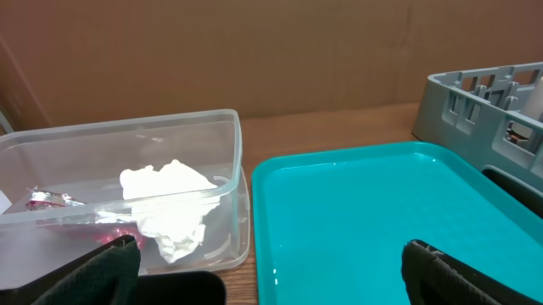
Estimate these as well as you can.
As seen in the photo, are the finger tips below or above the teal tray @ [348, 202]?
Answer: In the photo, the finger tips are below the teal tray @ [348, 202].
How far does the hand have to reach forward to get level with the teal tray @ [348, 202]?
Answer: 22 cm along the approach axis.
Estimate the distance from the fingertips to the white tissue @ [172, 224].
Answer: 22 cm in a straight line.
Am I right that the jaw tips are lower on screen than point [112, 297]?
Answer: No.
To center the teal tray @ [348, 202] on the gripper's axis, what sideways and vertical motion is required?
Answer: Move 10 cm to the right and 14 cm down.
